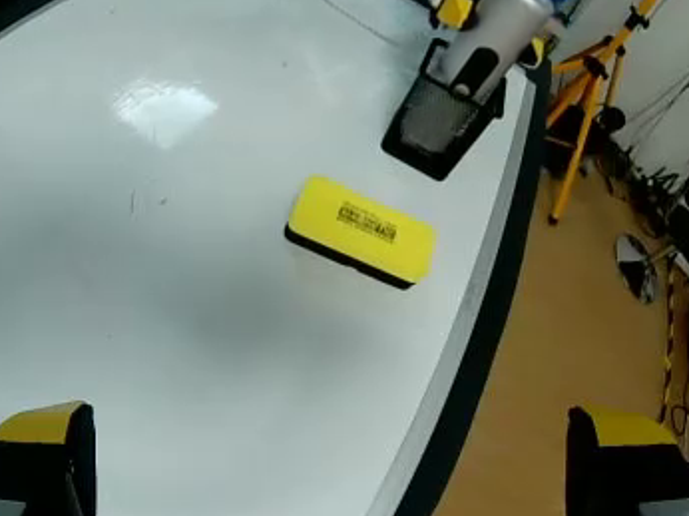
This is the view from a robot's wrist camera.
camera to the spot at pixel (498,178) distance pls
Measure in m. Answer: 0.429 m from the camera.
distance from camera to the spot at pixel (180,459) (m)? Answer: Close to 0.221 m.
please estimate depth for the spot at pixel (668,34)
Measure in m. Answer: Maybe 1.485 m.
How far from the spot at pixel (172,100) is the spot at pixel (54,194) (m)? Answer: About 0.139 m.
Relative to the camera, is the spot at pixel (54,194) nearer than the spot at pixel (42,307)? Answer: nope
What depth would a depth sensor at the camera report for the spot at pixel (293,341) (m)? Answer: Roughly 0.280 m.
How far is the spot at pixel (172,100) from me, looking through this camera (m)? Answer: I'd estimate 0.341 m.
